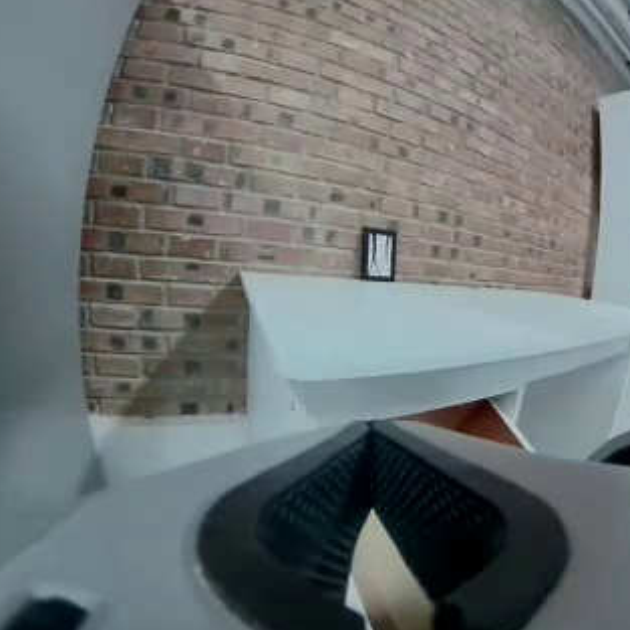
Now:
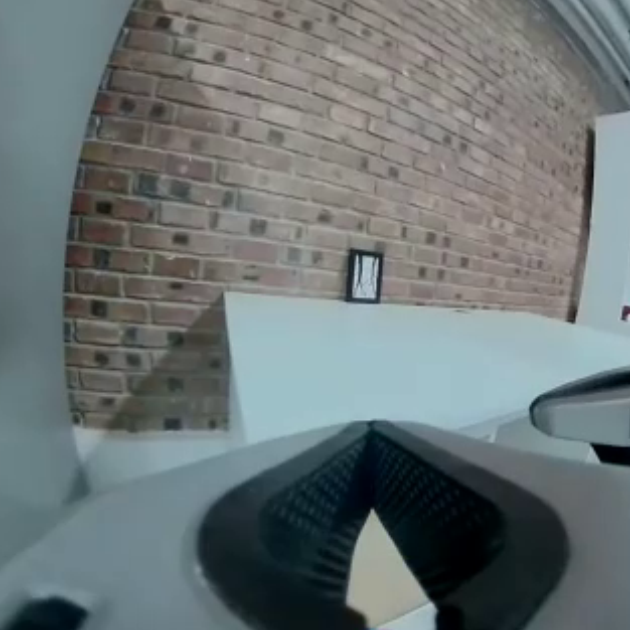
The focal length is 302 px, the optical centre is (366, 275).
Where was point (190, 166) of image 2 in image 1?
[203, 148]
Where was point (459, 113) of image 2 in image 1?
[465, 94]
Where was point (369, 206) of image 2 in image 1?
[380, 185]
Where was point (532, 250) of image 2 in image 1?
[544, 230]
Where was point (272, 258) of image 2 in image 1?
[287, 237]
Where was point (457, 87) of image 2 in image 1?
[461, 69]
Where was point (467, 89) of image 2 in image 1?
[471, 71]
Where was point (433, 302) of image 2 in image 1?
[448, 281]
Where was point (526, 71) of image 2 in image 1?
[528, 53]
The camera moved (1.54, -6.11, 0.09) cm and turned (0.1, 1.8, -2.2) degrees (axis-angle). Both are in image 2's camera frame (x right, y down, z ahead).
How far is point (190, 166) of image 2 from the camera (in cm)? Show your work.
In image 1: (203, 148)
Lens distortion: too large to triangulate
Estimated depth ~ 63.8 cm
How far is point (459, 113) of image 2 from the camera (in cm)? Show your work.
In image 1: (465, 94)
Lens distortion: too large to triangulate
Estimated depth ~ 100.9 cm
